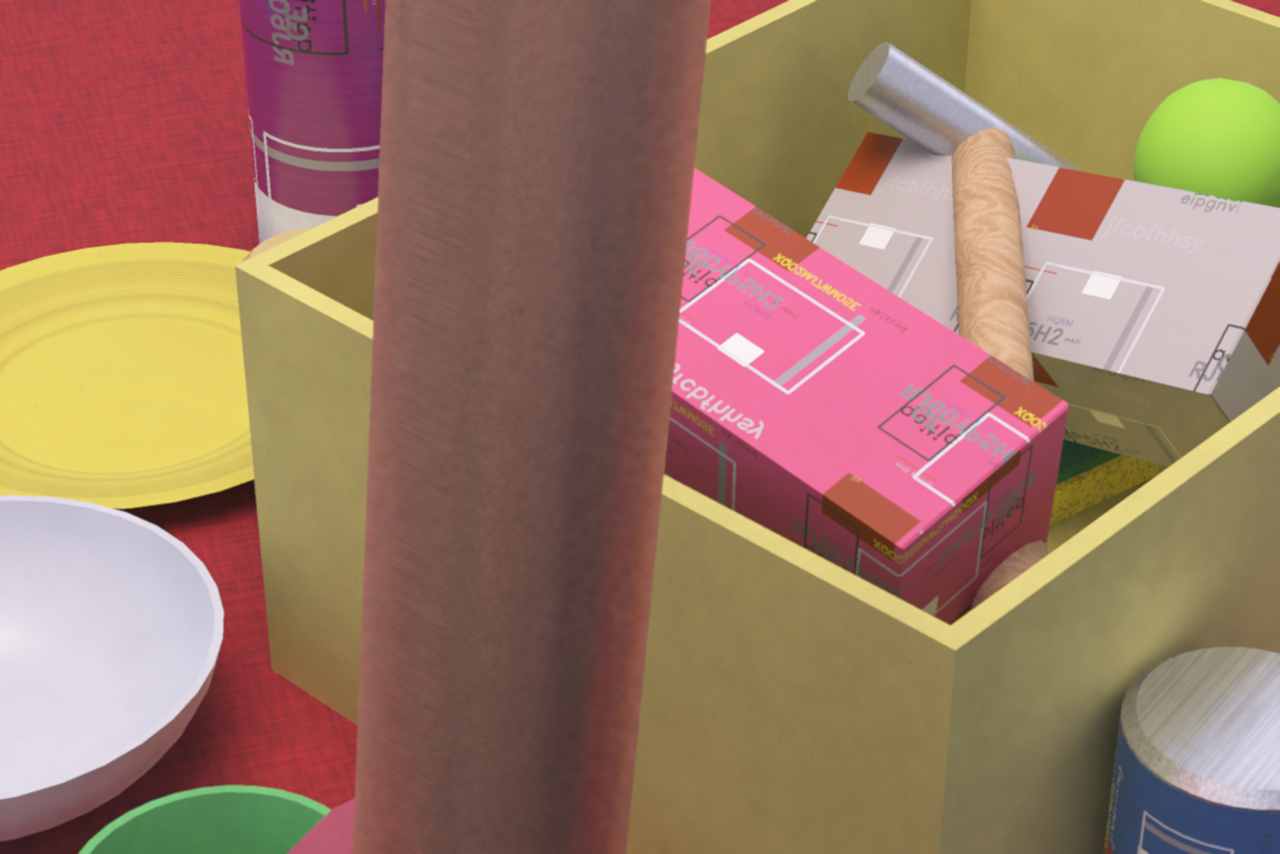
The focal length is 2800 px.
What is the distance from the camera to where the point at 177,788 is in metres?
0.966

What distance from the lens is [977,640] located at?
2.505ft

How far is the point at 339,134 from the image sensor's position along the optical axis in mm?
1197

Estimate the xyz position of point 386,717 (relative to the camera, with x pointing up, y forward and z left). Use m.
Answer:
(-0.067, 0.645, 0.058)

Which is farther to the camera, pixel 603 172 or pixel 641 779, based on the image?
pixel 641 779

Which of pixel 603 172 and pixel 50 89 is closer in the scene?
pixel 603 172

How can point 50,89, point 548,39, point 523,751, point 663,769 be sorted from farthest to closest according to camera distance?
point 50,89 > point 663,769 > point 523,751 > point 548,39

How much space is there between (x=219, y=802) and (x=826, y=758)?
0.598 ft

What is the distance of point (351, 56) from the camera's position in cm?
117.7

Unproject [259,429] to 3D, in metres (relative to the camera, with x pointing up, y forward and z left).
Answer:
(-0.001, 0.958, 0.130)

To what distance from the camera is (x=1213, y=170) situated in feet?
3.338

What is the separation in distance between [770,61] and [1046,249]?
14.1 centimetres

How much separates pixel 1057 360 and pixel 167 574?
327 millimetres

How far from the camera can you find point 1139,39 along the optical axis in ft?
3.699

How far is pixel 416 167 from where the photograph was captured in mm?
575

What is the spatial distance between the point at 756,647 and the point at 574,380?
24.3 cm

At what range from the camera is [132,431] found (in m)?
1.143
